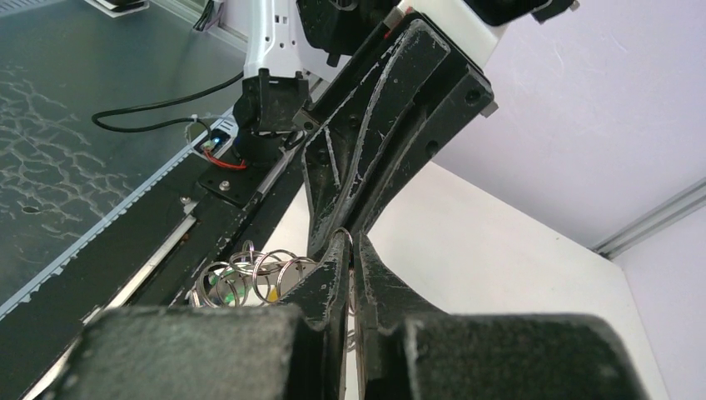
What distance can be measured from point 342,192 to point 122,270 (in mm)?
317

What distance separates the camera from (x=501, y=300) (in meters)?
0.575

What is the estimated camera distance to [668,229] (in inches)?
28.78

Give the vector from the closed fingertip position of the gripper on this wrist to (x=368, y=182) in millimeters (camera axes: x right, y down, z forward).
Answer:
(8, -26, 28)

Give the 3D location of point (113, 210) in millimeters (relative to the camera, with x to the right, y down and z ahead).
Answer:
(-278, 12, 408)

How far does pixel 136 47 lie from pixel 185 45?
0.084 meters

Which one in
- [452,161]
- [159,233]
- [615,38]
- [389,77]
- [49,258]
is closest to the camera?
[389,77]

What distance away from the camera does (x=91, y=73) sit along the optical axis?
523 millimetres

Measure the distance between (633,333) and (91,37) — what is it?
3.523 ft

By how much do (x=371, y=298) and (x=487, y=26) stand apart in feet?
0.539

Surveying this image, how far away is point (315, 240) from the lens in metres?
0.171

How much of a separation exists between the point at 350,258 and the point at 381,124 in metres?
0.081

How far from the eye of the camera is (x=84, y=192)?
406 mm

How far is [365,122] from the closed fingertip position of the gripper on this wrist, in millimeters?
61

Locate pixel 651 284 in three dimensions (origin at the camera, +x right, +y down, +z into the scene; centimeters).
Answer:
(59.2, 16.9, 71.0)

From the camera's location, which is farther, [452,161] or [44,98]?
[452,161]

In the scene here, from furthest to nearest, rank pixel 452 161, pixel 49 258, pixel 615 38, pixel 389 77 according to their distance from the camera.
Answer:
pixel 452 161 → pixel 615 38 → pixel 49 258 → pixel 389 77

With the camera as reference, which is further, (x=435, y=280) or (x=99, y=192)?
(x=435, y=280)

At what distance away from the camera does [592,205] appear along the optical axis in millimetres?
794

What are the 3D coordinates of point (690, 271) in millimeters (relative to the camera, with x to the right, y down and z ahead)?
(618, 131, 656)

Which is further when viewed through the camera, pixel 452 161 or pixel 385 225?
pixel 452 161

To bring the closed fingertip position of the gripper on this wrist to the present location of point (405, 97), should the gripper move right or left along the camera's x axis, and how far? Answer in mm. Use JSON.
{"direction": "right", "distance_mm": 26}

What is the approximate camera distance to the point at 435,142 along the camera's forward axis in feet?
0.630

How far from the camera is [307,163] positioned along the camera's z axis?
211mm

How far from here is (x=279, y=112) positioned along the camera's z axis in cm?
44.5

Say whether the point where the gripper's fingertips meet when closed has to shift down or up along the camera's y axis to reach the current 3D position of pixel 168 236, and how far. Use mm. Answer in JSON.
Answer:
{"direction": "down", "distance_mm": 25}

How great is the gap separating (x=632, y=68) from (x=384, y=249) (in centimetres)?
53.1
